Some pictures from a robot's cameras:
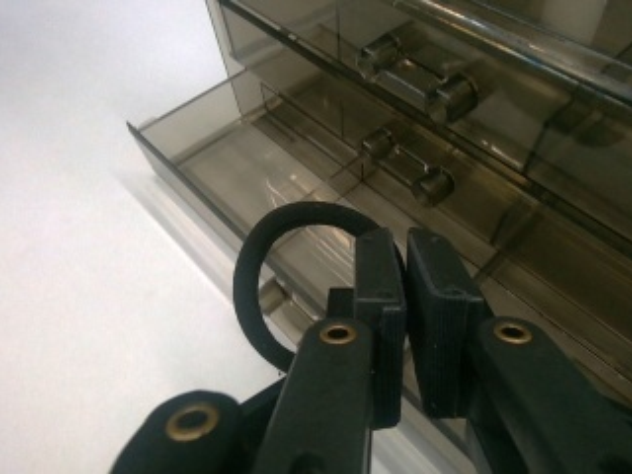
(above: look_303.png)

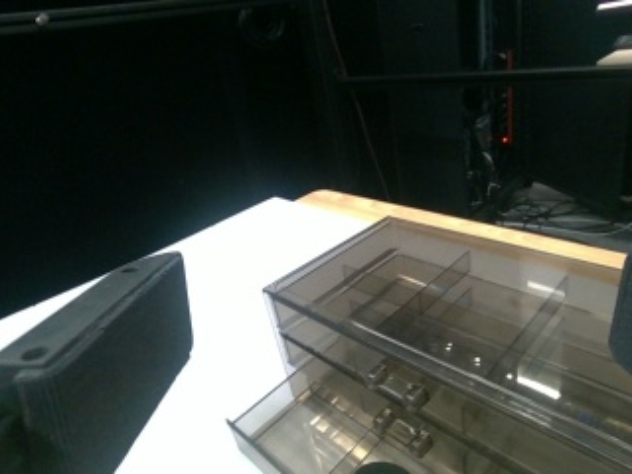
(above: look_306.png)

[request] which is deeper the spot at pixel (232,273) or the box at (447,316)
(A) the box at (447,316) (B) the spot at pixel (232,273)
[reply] B
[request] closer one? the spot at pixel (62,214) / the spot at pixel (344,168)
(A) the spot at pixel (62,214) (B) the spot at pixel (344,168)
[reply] A
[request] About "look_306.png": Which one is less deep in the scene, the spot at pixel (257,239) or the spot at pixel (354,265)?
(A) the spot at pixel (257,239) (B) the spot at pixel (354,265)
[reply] B
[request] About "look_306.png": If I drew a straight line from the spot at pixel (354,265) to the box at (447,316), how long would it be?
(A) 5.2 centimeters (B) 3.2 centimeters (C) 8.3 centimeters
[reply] C
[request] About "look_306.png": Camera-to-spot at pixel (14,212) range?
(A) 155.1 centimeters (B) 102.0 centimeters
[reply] B
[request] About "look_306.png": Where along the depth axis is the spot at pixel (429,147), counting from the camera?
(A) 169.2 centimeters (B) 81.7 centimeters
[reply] A
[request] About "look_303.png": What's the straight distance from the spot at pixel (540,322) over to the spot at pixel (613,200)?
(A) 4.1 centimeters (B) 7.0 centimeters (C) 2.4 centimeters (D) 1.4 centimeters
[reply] B
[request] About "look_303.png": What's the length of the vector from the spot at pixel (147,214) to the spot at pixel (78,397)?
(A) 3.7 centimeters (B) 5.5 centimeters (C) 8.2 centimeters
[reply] C
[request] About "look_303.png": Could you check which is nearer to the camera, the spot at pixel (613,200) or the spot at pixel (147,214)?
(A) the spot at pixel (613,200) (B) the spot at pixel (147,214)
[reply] A
